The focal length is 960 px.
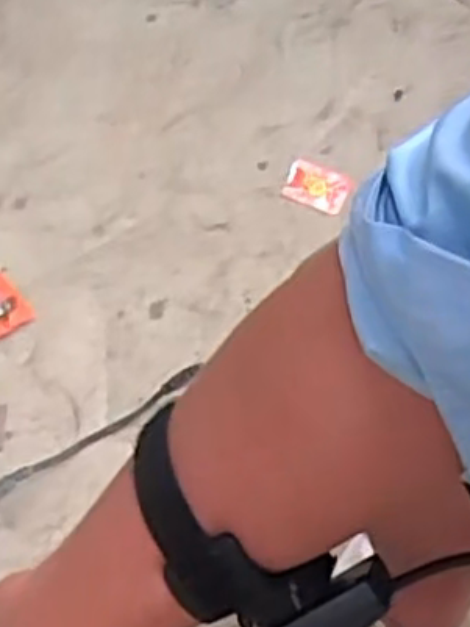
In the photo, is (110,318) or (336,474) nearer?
(336,474)

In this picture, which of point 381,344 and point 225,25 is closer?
point 381,344

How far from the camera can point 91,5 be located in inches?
45.81

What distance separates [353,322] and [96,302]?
707mm

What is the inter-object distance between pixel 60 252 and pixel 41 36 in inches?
11.17

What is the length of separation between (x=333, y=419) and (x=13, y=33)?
3.018 ft

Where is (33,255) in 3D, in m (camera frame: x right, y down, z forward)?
(-0.211, -0.062, 1.033)

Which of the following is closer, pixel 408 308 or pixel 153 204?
pixel 408 308

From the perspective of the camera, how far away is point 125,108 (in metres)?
1.107

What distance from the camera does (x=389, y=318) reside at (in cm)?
31.4

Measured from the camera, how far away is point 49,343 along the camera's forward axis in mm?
1002

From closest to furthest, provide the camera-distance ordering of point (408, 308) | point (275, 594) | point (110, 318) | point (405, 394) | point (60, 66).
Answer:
point (408, 308) < point (405, 394) < point (275, 594) < point (110, 318) < point (60, 66)

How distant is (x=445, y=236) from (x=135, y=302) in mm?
721

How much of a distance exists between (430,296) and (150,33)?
0.928 m

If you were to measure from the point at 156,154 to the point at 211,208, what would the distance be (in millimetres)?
95

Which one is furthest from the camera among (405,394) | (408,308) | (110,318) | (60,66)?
(60,66)

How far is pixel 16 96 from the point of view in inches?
43.85

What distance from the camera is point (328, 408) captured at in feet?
1.138

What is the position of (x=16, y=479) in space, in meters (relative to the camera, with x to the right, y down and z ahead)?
(-0.197, 0.147, 0.917)

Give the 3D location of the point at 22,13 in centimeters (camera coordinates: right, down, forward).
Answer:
(-25.7, -36.2, 114.8)

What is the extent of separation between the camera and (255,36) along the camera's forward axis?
1132 mm

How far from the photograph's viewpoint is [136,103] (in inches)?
43.77

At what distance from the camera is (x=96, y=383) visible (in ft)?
3.238
